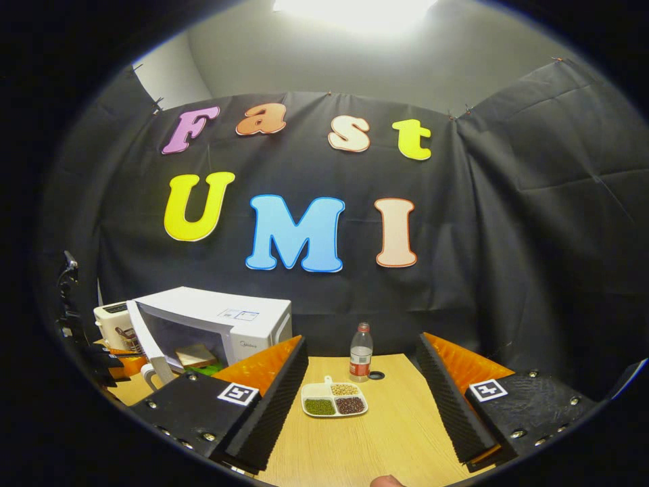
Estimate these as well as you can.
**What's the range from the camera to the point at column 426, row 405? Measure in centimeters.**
Approximately 33.9 centimeters

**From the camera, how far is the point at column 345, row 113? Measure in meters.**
Approximately 0.865 meters

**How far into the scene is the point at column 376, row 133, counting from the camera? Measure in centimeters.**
Approximately 85.3 centimeters

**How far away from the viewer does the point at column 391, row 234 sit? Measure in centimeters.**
Approximately 78.1 centimeters

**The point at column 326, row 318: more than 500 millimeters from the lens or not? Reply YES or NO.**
YES

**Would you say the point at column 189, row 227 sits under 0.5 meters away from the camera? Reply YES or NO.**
NO

